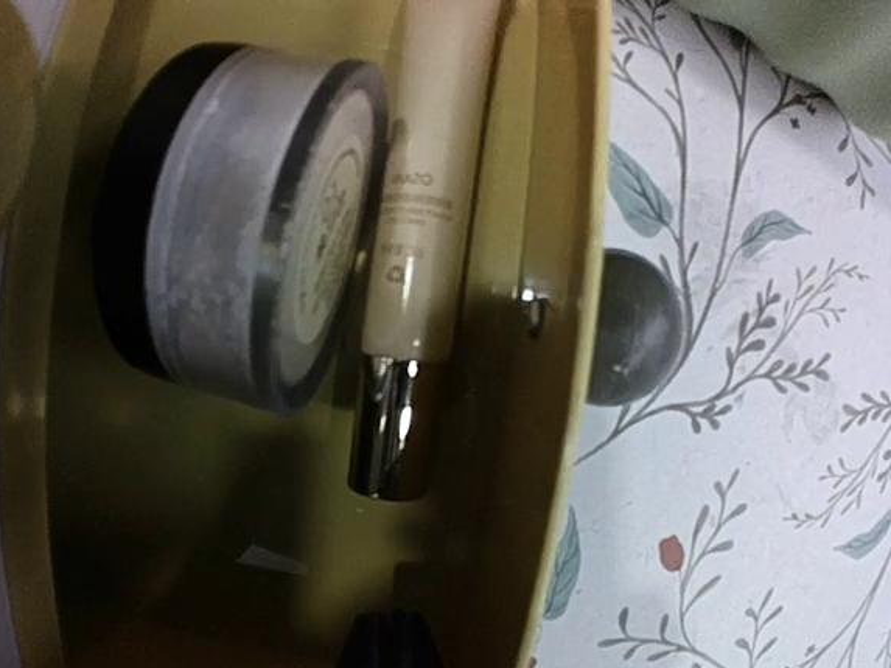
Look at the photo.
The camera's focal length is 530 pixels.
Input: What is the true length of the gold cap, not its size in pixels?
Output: About 2.8cm.
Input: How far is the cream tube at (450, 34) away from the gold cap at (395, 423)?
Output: About 8.5cm.
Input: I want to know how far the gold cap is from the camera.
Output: About 10.3cm.
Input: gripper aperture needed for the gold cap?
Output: About 1.5cm.
